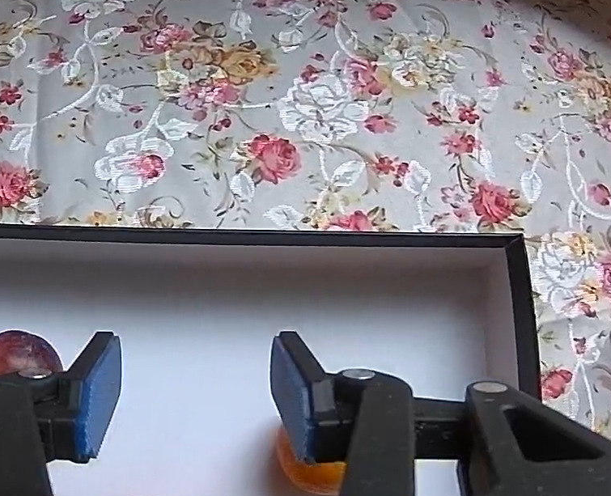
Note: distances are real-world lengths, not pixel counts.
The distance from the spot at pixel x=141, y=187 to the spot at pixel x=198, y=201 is 3 centimeters.
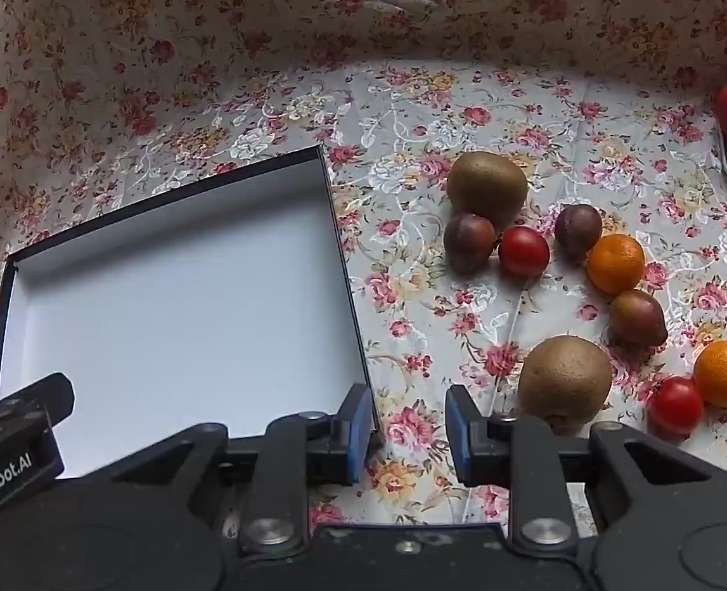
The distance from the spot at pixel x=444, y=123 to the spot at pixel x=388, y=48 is 14 centimeters.
